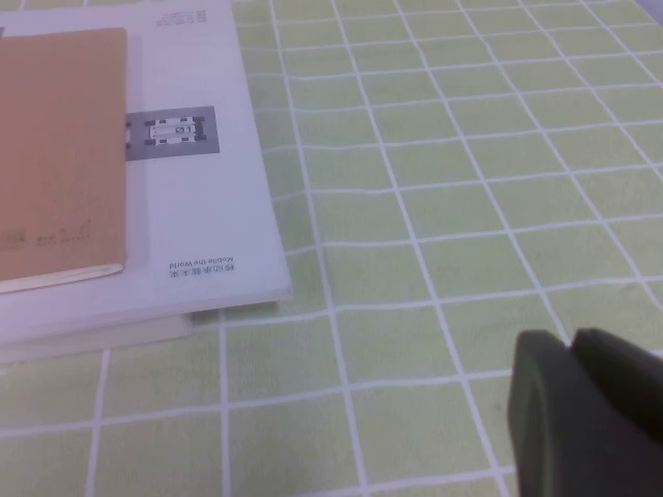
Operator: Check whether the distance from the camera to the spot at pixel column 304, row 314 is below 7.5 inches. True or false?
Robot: false
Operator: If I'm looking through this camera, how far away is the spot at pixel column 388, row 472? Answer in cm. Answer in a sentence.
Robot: Along the camera's viewing axis, the spot at pixel column 388, row 472 is 23.2 centimetres out.
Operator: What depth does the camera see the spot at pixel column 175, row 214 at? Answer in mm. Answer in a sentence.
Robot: The spot at pixel column 175, row 214 has a depth from the camera of 283 millimetres.
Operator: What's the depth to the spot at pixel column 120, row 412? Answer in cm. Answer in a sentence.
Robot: The camera is separated from the spot at pixel column 120, row 412 by 25.1 centimetres.
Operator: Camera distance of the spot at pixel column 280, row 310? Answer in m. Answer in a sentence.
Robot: Seen from the camera, the spot at pixel column 280, row 310 lies at a depth of 0.285 metres.
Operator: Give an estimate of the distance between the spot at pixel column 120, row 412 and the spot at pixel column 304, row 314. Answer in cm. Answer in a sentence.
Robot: In the real scene, the spot at pixel column 120, row 412 and the spot at pixel column 304, row 314 are separated by 8.6 centimetres, point to point.
